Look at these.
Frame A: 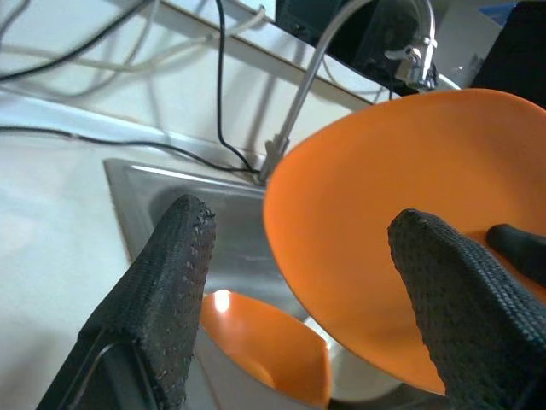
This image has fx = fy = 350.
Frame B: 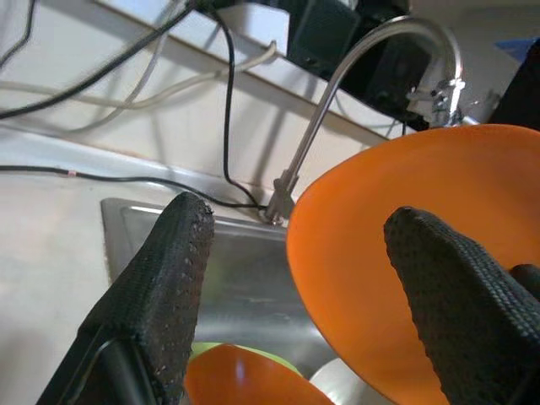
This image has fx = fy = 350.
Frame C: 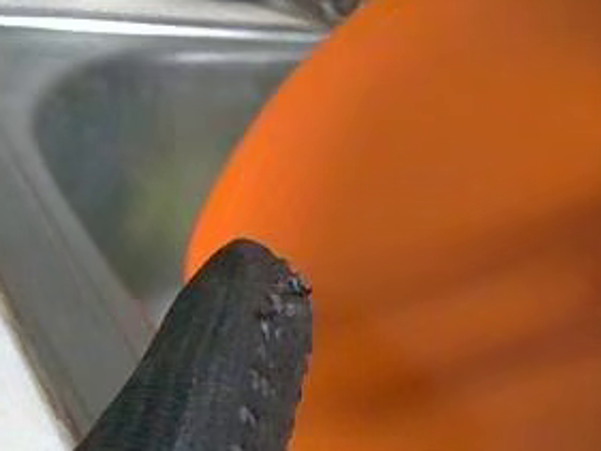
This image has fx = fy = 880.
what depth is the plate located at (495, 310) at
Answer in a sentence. Along the camera's viewing axis, the plate located at (495, 310) is 26.0 centimetres out.
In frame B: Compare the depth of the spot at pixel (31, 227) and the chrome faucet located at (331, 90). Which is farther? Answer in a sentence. Between the spot at pixel (31, 227) and the chrome faucet located at (331, 90), the more distant from the lens is the chrome faucet located at (331, 90).
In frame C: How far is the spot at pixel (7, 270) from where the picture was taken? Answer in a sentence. The depth of the spot at pixel (7, 270) is 25.0 centimetres.
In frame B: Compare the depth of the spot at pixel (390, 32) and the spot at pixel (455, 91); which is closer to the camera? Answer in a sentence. Of the two, the spot at pixel (390, 32) and the spot at pixel (455, 91), the one nearest the camera is the spot at pixel (455, 91).
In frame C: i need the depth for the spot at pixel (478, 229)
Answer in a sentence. Along the camera's viewing axis, the spot at pixel (478, 229) is 27.1 centimetres out.
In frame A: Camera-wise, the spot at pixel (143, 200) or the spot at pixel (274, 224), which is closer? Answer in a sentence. Between the spot at pixel (143, 200) and the spot at pixel (274, 224), the one closer to the camera is the spot at pixel (274, 224).
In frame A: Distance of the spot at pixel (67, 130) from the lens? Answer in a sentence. The distance from the camera to the spot at pixel (67, 130) is 42.6 centimetres.
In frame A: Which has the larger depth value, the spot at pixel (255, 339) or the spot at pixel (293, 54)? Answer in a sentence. Looking at the spot at pixel (255, 339) and the spot at pixel (293, 54), the one further back is the spot at pixel (293, 54).
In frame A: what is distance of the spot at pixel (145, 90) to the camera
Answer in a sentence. By my estimate, the spot at pixel (145, 90) is 46.9 centimetres from the camera.
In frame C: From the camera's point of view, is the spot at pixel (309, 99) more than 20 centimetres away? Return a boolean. true
